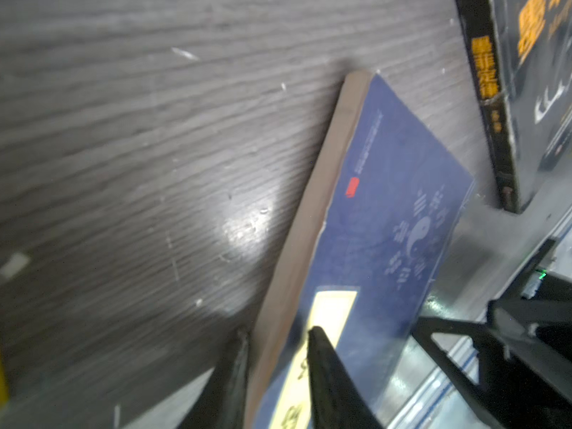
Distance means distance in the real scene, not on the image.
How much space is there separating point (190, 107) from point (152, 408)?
0.311ft

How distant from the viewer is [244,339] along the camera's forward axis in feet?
0.289

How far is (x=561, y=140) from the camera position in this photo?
0.712 ft

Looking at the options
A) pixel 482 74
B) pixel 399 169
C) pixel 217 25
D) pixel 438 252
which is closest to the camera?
pixel 217 25

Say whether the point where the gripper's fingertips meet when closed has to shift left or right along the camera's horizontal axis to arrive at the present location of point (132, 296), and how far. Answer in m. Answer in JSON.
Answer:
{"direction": "left", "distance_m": 0.041}

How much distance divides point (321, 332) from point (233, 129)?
0.242 feet

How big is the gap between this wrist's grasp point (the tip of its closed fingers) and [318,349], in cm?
2.0

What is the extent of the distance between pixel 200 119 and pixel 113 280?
0.048 metres

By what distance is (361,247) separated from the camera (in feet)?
0.340

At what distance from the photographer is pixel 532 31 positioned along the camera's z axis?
0.130m

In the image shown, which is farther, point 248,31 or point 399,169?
point 399,169

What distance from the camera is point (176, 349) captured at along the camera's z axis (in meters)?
0.083

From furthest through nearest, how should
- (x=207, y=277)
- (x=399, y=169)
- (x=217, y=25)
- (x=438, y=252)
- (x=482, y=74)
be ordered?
(x=438, y=252) > (x=482, y=74) > (x=399, y=169) > (x=207, y=277) > (x=217, y=25)

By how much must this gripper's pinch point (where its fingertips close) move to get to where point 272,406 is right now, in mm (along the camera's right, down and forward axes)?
(-1, 25, 3)

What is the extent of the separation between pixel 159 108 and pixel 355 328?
0.122 metres

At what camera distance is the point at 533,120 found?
17.1 cm

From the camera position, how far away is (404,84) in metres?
0.107

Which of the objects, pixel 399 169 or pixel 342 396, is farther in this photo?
pixel 399 169

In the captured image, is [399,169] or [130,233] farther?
[399,169]

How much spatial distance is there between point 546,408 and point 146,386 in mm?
233

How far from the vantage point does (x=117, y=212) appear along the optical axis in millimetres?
60

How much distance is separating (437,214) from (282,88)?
0.381 ft

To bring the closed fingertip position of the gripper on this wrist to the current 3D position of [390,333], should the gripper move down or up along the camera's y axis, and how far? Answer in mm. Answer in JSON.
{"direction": "down", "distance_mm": 21}

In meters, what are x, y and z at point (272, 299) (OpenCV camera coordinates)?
(-0.005, 0.030, 0.093)

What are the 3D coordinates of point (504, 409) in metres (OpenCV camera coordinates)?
(0.147, 0.123, 0.172)

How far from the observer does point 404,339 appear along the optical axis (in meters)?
0.176

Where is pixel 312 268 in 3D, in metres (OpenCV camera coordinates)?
(0.009, 0.018, 0.088)
